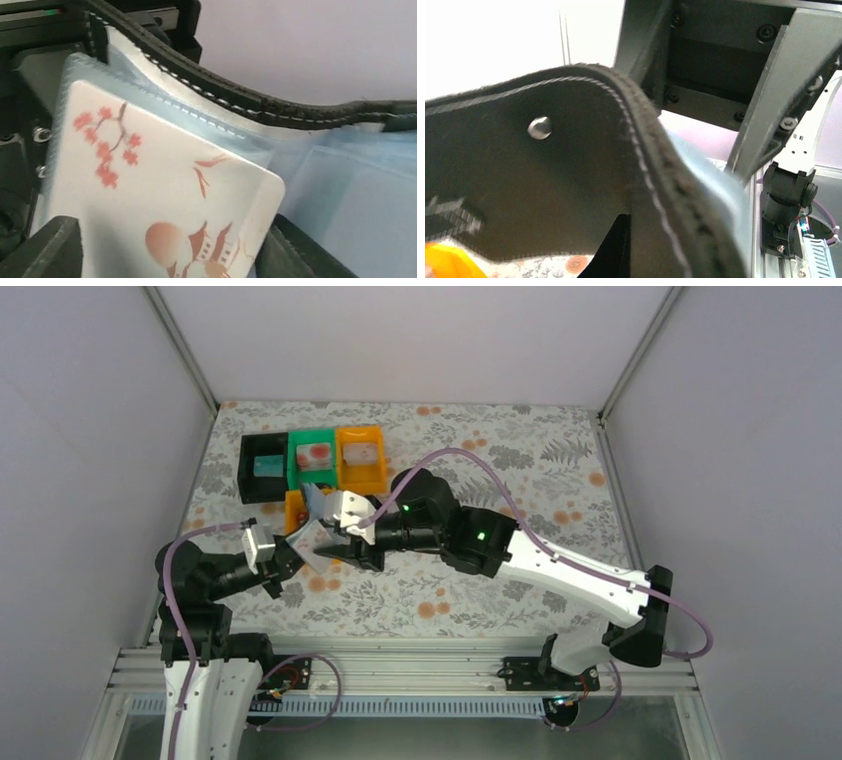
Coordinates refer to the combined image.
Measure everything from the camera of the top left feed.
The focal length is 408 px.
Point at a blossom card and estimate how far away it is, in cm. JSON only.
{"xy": [169, 213], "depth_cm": 8.5}
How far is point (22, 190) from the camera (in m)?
0.343
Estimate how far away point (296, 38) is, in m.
0.634
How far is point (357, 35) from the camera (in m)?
0.633
